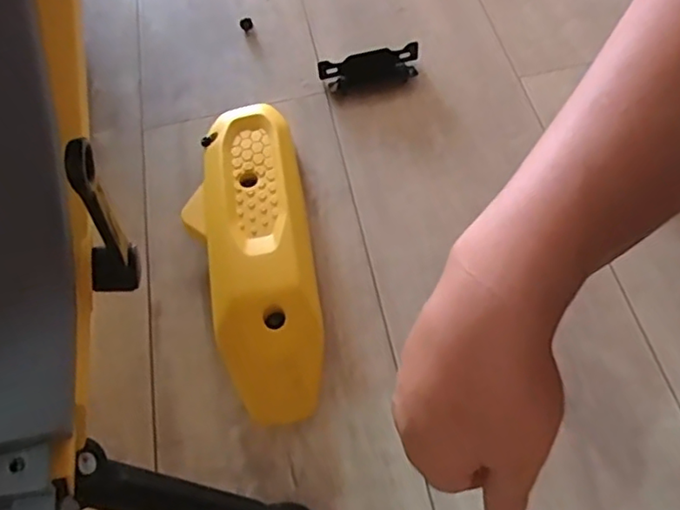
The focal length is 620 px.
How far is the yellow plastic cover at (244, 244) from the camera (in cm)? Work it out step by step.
Edge pixels: (227, 111), (284, 423)
True size ≈ 28.2 cm
Apparent size = sqrt((284 - 227)^2 + (423 - 111)^2) = 317 px
Depth = focal length * true size / apparent size = 620 * 28.2 / 317 = 55.2 cm
